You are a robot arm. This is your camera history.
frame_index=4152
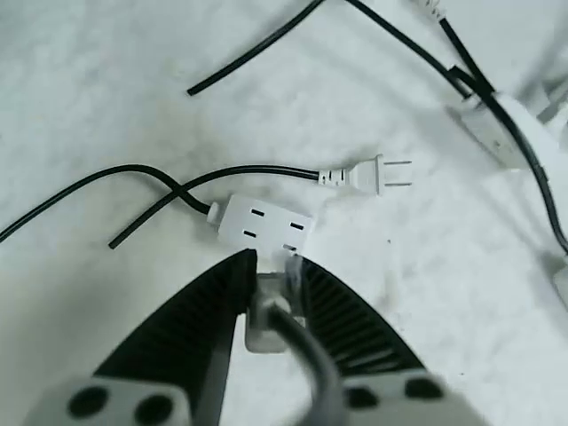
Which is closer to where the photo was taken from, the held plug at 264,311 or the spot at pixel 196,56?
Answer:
The held plug at 264,311
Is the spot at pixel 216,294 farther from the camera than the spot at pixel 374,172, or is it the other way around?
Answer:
The spot at pixel 374,172
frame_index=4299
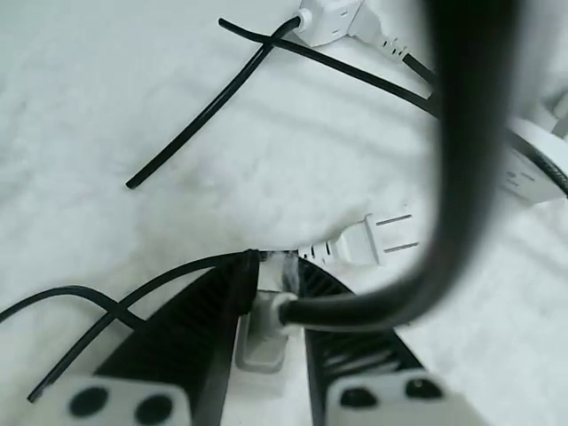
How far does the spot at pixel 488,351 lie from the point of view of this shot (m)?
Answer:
0.170 m
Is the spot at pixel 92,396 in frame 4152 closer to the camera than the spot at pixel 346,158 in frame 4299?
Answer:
Yes
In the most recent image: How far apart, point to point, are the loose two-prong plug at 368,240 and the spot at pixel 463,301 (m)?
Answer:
0.049 m
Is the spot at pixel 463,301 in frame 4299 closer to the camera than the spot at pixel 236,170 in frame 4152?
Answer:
Yes
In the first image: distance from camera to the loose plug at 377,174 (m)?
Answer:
0.233 m
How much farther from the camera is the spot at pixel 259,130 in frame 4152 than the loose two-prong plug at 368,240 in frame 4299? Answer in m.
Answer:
0.066 m
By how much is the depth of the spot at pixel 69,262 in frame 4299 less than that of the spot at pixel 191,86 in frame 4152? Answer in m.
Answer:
0.061 m
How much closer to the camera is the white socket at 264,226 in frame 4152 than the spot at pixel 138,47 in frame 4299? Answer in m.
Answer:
0.041 m
